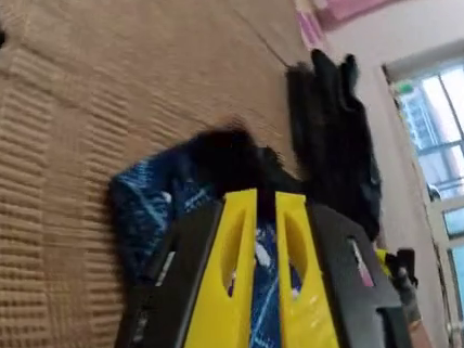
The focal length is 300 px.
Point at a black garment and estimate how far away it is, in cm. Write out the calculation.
Pixel: (333, 147)
Edge pixels: (297, 155), (371, 140)
Span in the image = sqrt((371 - 297)^2 + (155 - 140)^2) = 76 px
True span ≈ 15.7 cm
Distance from the camera = focal length * true span / span in the image = 300 * 15.7 / 76 = 62.0 cm
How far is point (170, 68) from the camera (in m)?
0.347
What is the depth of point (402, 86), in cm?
164.6
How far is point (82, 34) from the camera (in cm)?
23.1
